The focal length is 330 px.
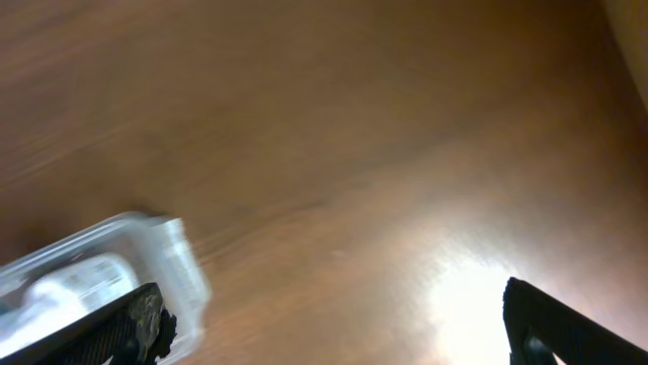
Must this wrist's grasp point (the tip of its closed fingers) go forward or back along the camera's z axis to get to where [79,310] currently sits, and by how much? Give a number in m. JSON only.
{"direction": "forward", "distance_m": 0.180}

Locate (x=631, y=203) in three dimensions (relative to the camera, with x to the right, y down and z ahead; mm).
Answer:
(401, 28, 421)

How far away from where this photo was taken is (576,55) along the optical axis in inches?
16.22

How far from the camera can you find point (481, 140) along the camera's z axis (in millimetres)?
403

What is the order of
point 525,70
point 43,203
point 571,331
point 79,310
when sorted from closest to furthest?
1. point 571,331
2. point 79,310
3. point 43,203
4. point 525,70

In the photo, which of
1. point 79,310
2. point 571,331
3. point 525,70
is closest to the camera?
point 571,331

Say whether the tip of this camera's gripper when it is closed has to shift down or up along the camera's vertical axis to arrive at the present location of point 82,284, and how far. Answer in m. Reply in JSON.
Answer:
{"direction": "down", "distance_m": 0.057}

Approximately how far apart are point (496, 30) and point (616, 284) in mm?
360

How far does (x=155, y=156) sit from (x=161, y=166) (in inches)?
0.52

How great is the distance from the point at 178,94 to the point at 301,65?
0.14 meters

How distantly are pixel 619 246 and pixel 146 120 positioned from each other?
604mm

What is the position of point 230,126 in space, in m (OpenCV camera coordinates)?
(-0.104, -0.063, 0.375)

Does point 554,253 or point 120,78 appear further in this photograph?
point 554,253

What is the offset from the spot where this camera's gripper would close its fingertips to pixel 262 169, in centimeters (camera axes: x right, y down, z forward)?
(-6.7, -4.8, 28.5)

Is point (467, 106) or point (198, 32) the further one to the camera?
point (467, 106)

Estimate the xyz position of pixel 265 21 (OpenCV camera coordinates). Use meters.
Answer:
(-0.063, -0.183, 0.376)

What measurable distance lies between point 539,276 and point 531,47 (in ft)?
0.95

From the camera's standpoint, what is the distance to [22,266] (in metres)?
0.36

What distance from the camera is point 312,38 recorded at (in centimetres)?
38.1

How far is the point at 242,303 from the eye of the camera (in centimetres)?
38.1

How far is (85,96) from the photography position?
0.36 meters

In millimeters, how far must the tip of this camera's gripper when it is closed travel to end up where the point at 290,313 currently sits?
318

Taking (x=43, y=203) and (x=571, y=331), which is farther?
(x=43, y=203)

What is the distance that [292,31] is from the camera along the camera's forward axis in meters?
0.38

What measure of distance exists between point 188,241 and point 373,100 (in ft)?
0.88

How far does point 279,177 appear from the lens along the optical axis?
0.38m

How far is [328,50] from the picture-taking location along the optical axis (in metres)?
0.38
